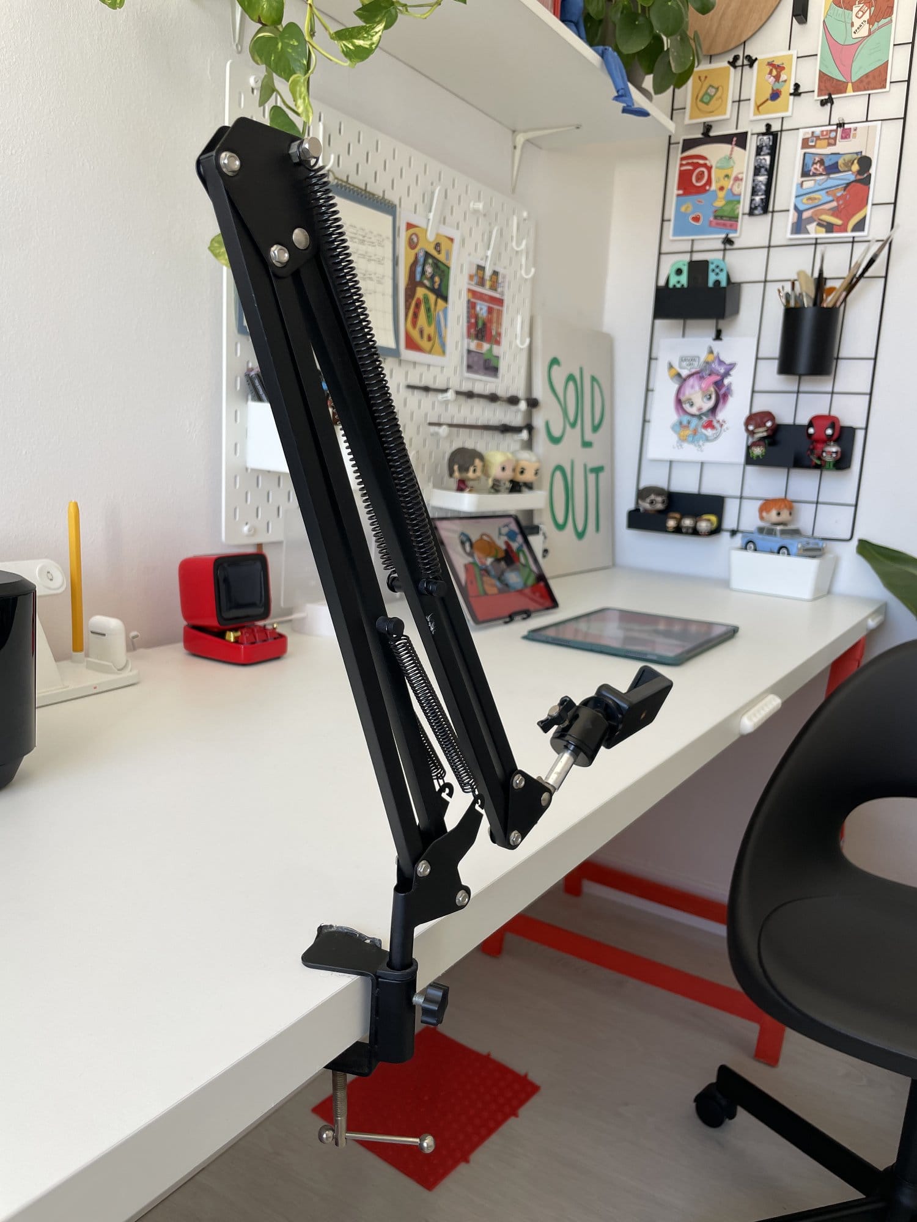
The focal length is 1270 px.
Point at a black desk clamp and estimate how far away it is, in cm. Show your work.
Pixel: (373, 646)
Edges: (277, 133), (431, 1145)
Apparent size = √((431 - 277)² + (1145 - 133)²) = 1024 px
True size ≈ 56.3 cm
Distance = focal length × true size / apparent size = 1270 × 56.3 / 1024 = 69.8 cm
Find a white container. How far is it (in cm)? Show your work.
Pixel: (485, 501)
Edges: (427, 500), (546, 502)
Apparent size = √((546 - 427)² + (502 - 500)²) = 119 px
True size ≈ 13.0 cm
Distance = focal length × true size / apparent size = 1270 × 13.0 / 119 = 138.7 cm
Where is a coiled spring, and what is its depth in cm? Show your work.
Pixel: (370, 382)
Edges: (312, 166), (429, 577)
Apparent size = √((429 - 312)² + (577 - 166)²) = 427 px
True size ≈ 23.4 cm
Distance = focal length × true size / apparent size = 1270 × 23.4 / 427 = 69.6 cm
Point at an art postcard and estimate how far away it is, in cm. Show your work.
Pixel: (425, 289)
Edges: (425, 221), (427, 363)
Apparent size = √((427 - 425)² + (363 - 221)²) = 142 px
True size ≈ 15.3 cm
Distance = focal length × true size / apparent size = 1270 × 15.3 / 142 = 136.8 cm
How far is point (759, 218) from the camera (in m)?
1.624
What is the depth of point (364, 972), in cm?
70.1
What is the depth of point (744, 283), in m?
1.645
